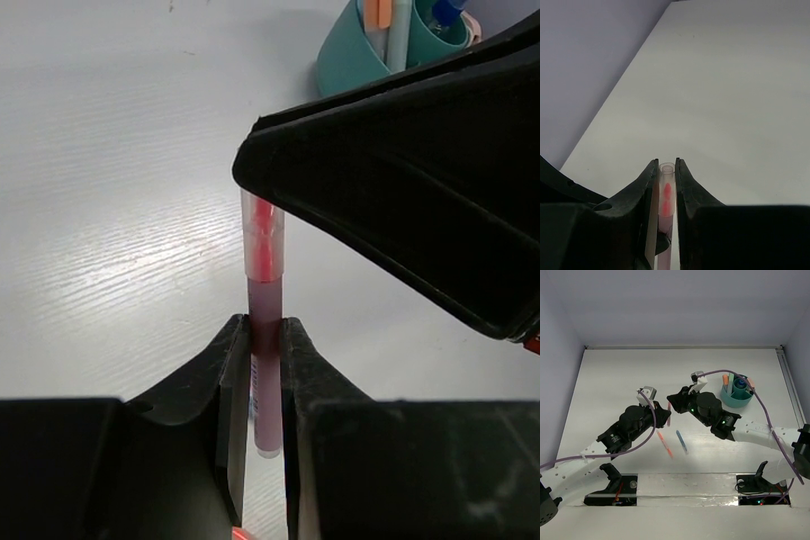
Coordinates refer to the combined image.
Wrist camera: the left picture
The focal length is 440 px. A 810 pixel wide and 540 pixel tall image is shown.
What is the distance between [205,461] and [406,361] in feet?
1.174

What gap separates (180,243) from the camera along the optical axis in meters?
0.343

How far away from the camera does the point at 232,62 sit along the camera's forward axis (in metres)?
0.425

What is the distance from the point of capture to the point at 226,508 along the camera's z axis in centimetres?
8.5

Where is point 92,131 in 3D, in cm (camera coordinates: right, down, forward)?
(-13.7, -10.7, 34.3)

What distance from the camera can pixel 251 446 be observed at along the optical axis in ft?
1.023

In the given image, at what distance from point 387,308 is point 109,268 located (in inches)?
9.52

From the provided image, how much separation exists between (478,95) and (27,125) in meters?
0.329

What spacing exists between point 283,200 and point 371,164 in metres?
0.024

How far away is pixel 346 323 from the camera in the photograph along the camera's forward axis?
379 mm

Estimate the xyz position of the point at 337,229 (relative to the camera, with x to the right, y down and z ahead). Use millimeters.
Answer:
(17, -10, 112)

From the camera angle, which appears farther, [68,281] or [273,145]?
[68,281]

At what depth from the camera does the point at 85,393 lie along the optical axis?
0.283 meters

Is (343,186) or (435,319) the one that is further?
(435,319)

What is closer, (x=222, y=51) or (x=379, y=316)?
(x=379, y=316)

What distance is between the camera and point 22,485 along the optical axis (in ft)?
0.100

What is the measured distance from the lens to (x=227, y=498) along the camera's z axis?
0.084 m

